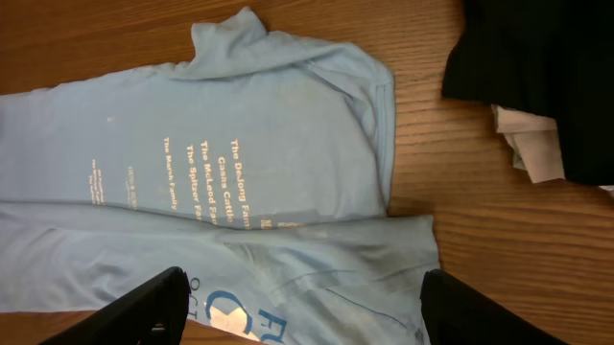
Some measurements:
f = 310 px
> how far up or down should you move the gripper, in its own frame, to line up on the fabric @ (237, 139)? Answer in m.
down by 0.041
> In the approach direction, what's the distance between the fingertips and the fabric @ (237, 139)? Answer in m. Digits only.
0.258
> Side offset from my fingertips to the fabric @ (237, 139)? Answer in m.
left by 0.076
